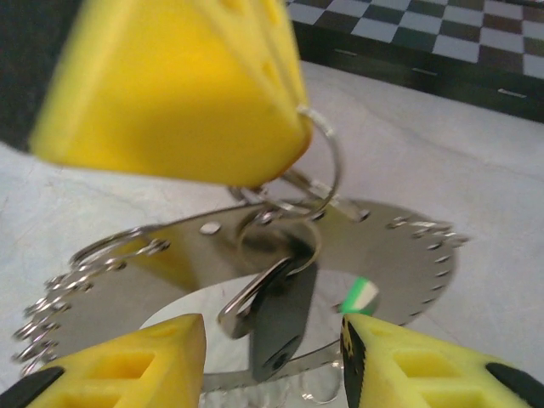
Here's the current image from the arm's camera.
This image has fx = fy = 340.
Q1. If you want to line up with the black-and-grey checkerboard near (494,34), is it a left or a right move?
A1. right

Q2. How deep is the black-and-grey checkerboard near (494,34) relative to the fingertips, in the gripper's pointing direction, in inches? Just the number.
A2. 12.4

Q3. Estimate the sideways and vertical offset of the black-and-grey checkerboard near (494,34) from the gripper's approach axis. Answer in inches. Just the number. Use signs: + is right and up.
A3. 9.0, 3.1

